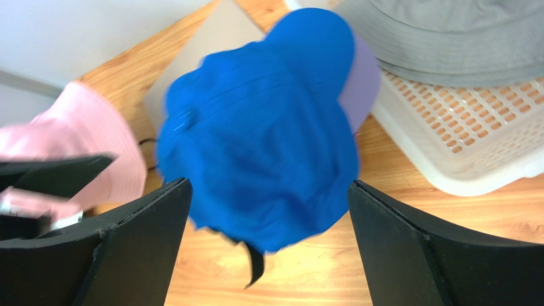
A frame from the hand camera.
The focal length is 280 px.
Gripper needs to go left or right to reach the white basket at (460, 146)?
Right.
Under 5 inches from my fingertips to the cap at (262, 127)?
Yes.
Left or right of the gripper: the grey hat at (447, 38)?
Right.
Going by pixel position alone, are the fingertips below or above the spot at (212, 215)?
Above.
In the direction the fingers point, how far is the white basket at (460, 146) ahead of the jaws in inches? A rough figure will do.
5 inches.
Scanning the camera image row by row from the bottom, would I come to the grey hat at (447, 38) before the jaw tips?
No.
